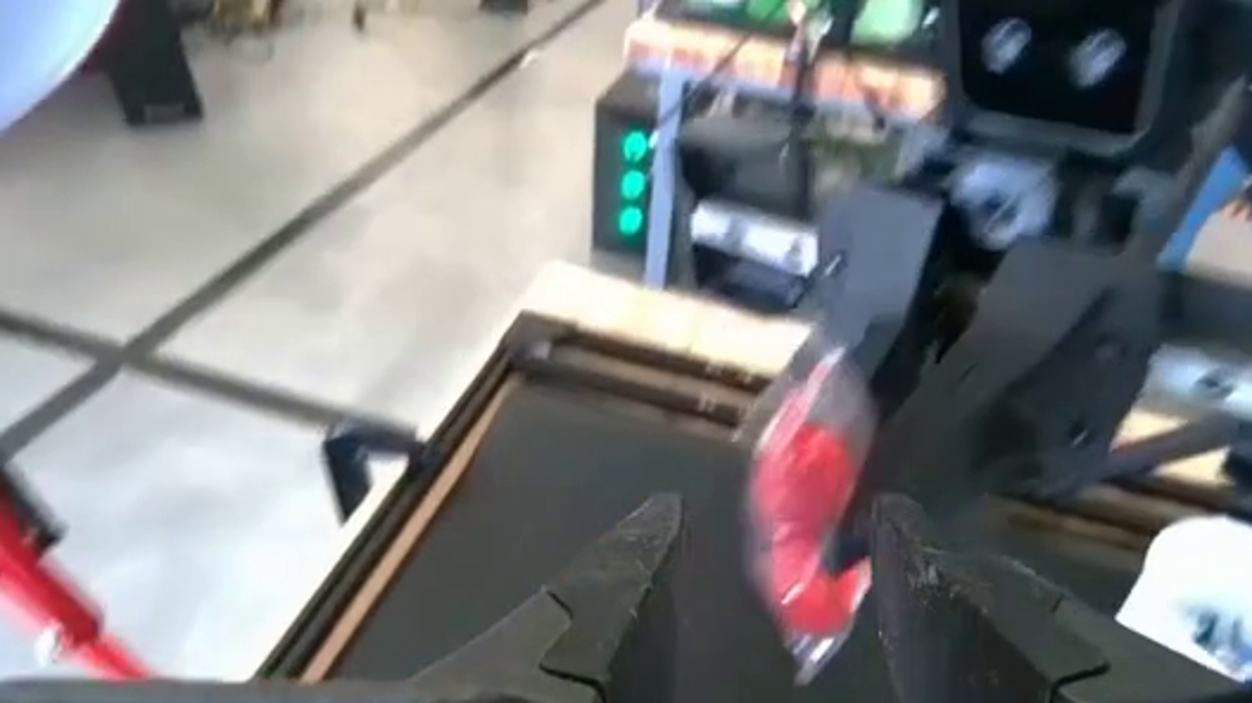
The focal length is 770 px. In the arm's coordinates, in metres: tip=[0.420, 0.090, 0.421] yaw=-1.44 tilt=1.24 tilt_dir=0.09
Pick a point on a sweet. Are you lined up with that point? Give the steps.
Sweet: at (801, 514)
Going straight down, the gripper lands: below the picture
Error right in the picture ~ 0.005 m
Error up in the picture ~ 0.017 m
Picture right, in the arm's axes = (cos(yaw), sin(yaw)) = (cos(-1.44), sin(-1.44)) = (0.130, -0.991)
Picture up, in the arm's axes = (-sin(yaw), cos(yaw)) = (0.991, 0.130)
Move = error right * picture right + error up * picture up = 0.005 * (0.130, -0.991) + 0.017 * (0.991, 0.130) = (0.017, -0.003) m
Goal = tip + move = (0.420, 0.090) + (0.017, -0.003) = (0.437, 0.087) m
Distance to move = sqrt(0.017**2 + (-0.003)**2) = 0.017 m
Lined up (within 0.02 m)? 0.017 < 0.02, so yes
